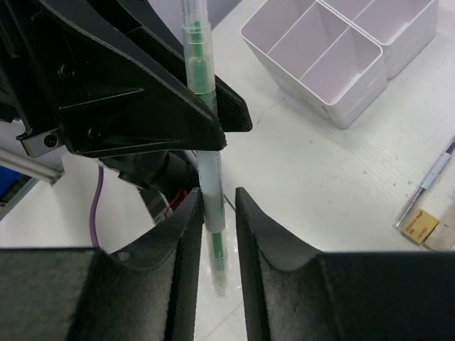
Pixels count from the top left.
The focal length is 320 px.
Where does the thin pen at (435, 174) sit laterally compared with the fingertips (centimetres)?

Right 24.1 centimetres.

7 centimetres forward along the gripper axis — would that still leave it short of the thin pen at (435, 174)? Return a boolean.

True

